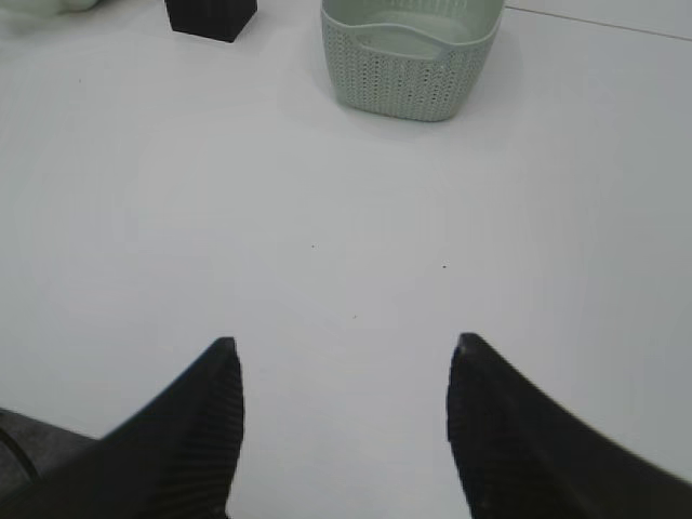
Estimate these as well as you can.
Q: Right or left: which way to slide the gripper toward the basket at (411, 60)?
A: My answer: right.
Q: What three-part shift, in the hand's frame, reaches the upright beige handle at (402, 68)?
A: I don't see the upright beige handle anywhere in the frame.
